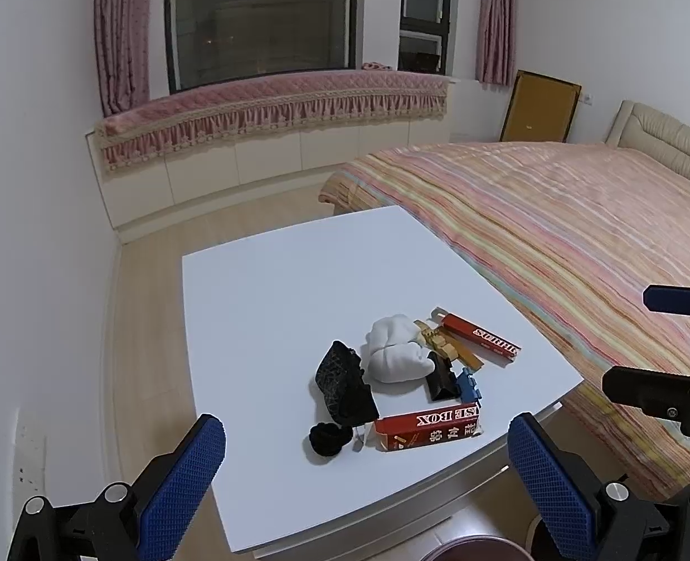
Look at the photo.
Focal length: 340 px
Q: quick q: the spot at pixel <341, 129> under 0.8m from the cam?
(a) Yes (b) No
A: b
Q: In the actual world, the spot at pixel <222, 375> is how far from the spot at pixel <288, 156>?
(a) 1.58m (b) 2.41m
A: a
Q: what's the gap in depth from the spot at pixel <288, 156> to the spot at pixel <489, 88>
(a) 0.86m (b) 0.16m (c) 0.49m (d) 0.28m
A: a
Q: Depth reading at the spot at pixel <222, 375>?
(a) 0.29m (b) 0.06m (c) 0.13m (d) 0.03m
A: a
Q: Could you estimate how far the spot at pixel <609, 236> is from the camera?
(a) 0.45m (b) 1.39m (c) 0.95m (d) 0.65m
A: d
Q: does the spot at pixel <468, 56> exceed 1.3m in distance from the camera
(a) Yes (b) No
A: a
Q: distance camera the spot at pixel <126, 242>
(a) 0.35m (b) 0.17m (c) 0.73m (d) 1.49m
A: d
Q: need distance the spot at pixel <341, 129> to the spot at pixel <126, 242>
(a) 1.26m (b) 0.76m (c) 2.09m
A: a
